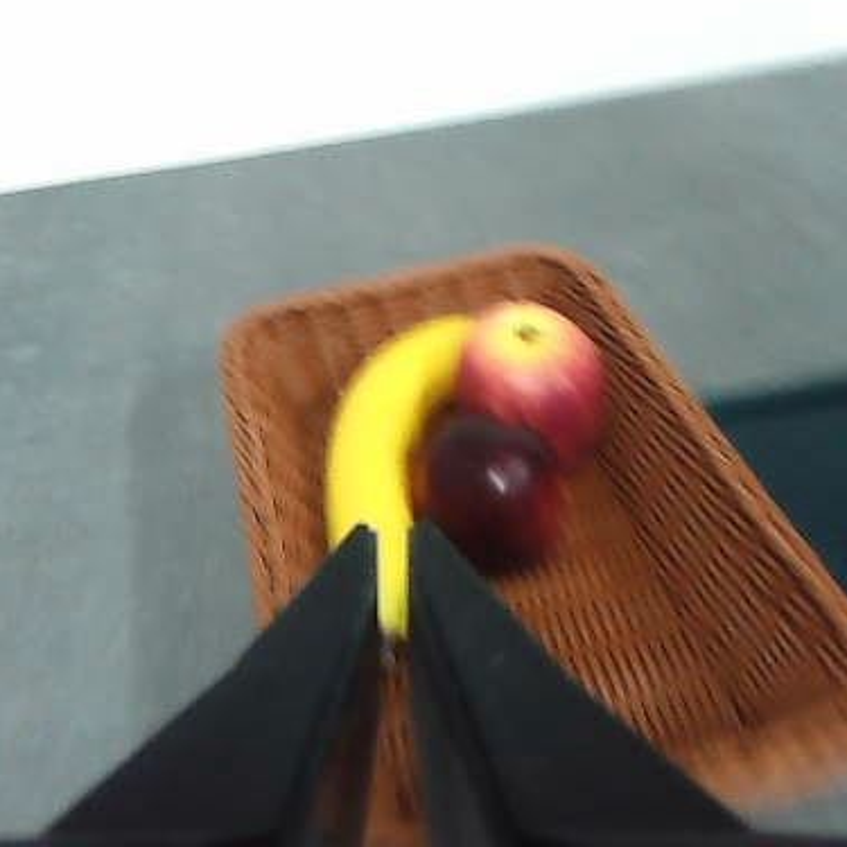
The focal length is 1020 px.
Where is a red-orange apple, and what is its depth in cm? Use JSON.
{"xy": [529, 371], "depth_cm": 44.3}
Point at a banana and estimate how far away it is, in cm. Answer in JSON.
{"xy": [405, 378], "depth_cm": 48.2}
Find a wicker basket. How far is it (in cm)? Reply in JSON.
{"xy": [685, 604], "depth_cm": 41.1}
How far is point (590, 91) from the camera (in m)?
0.823
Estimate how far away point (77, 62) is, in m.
0.736
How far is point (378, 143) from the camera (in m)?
0.798
